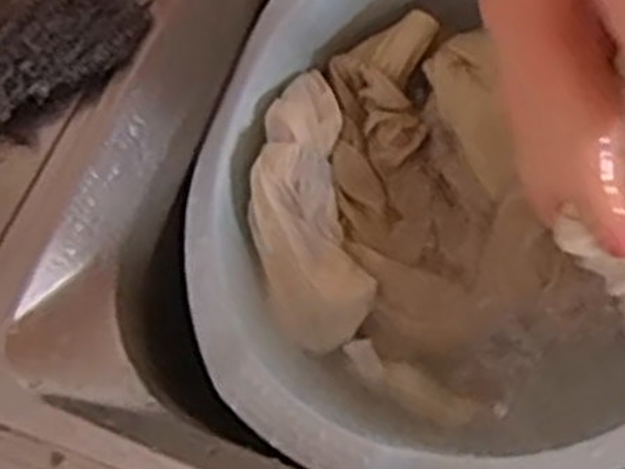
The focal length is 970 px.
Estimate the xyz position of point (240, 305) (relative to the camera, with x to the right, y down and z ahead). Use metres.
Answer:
(-0.037, 0.039, 0.541)

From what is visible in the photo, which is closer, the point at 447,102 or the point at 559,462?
the point at 559,462

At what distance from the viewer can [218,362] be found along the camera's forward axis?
52.4 cm

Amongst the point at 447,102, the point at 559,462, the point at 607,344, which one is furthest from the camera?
the point at 447,102

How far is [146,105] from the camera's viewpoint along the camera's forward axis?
0.55m

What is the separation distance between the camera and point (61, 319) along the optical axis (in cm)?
50.3

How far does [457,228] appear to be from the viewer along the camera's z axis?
0.58 metres

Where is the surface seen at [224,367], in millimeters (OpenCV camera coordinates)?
(-44, 70, 521)

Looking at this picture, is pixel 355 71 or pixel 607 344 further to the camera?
pixel 355 71

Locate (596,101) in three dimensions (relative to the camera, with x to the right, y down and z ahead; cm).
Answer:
(11.3, -5.4, 38.0)

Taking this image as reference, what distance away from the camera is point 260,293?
0.57m

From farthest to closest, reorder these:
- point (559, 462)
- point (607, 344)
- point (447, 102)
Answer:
point (447, 102)
point (607, 344)
point (559, 462)

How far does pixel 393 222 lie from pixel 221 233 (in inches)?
4.04

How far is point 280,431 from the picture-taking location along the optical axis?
0.50 m

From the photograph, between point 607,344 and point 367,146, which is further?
point 367,146

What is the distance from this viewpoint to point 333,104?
0.60 m

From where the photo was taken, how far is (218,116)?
0.58 metres

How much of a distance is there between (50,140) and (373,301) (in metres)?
0.19

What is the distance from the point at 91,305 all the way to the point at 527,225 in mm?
245

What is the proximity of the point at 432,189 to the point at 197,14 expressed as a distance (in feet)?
0.53

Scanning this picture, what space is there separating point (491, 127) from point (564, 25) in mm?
203

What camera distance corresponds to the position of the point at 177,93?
0.56 metres

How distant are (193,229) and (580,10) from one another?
0.864ft
